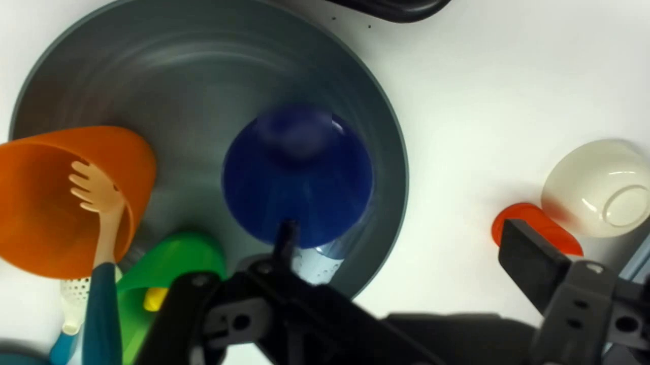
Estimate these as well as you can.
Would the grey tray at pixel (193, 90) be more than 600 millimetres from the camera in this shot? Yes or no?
no
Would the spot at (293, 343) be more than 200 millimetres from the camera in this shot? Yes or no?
no
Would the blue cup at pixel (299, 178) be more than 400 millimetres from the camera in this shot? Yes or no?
no
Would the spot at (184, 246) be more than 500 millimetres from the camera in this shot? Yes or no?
no
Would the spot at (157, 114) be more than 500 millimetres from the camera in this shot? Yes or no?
no
